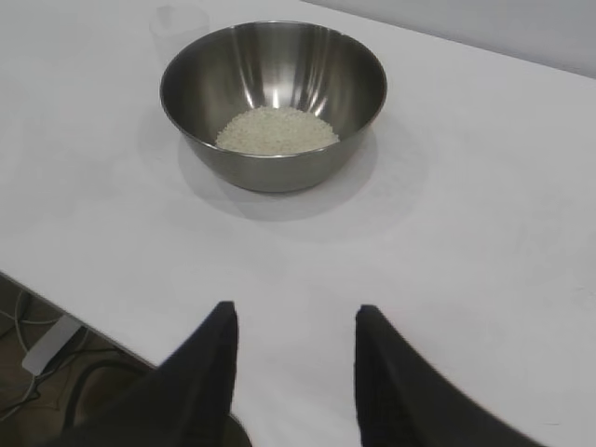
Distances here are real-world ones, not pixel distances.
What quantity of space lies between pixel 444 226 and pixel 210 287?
0.18 metres

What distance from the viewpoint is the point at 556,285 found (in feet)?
1.11

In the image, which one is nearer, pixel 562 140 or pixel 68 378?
pixel 562 140

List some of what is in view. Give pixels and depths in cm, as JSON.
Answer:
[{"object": "white box", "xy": [47, 347], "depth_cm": 79.8}, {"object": "bowl", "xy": [272, 101], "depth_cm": 44.2}]

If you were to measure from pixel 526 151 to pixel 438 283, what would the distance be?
6.81 inches

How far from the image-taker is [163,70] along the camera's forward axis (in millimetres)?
492

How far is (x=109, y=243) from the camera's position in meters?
0.35

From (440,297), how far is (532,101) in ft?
0.85

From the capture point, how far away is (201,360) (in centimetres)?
9.0

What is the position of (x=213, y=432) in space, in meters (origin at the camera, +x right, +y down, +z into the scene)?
(-0.017, 0.042, 0.093)

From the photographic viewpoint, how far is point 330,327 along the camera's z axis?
31.4 centimetres

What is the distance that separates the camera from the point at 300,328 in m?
0.31

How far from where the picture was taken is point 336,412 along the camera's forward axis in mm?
280

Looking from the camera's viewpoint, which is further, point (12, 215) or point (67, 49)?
point (67, 49)

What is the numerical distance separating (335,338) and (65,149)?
11.14 inches

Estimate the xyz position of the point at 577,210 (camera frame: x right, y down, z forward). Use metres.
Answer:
(0.221, -0.002, 0.385)

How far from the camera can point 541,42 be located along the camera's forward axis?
0.52 m

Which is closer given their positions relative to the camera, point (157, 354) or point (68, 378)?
point (157, 354)
